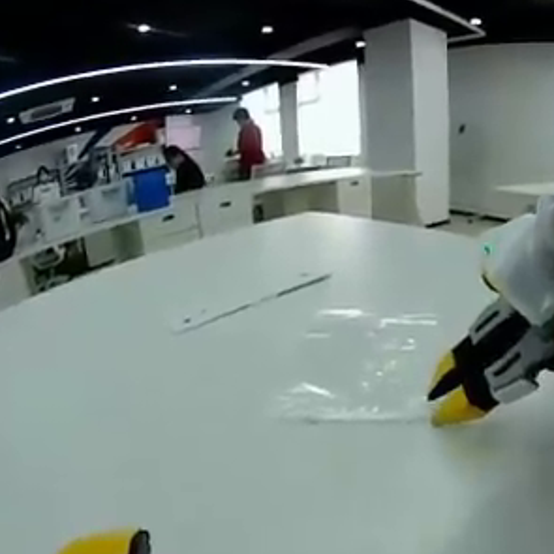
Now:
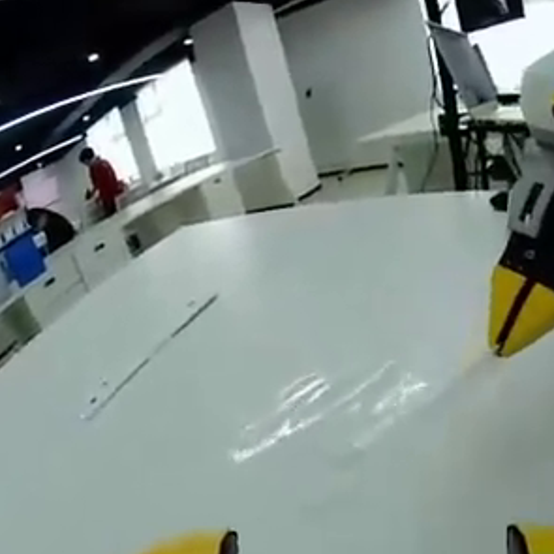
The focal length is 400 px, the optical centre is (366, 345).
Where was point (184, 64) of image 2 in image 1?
[352, 64]
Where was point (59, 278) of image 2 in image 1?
[177, 218]
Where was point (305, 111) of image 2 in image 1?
[453, 145]
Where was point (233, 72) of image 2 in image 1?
[396, 86]
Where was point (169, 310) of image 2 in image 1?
[280, 275]
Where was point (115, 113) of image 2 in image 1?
[274, 88]
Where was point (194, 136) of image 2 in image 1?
[343, 133]
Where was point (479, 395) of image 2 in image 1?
[526, 425]
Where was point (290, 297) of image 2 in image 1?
[391, 298]
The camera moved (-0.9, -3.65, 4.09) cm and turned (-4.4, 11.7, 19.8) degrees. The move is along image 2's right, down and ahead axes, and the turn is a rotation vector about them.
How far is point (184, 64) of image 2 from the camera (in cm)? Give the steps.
Match in image 1: (352, 64)
Lens distortion: too large to triangulate
Estimated depth ≈ 423.4 cm
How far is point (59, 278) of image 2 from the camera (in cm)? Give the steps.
Match in image 1: (177, 218)
Lens distortion: too large to triangulate
Estimated depth ≈ 177.5 cm
